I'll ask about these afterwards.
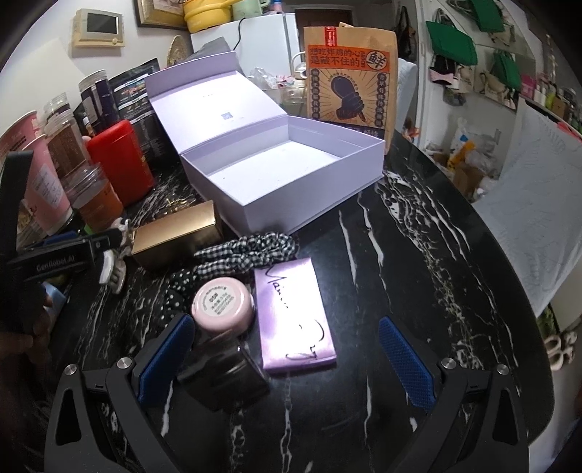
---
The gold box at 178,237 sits 0.200 m from the camera.
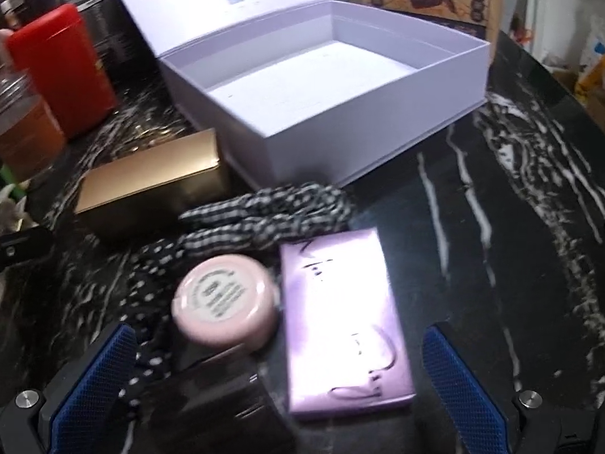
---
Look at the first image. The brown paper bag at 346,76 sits 0.276 m from the camera.
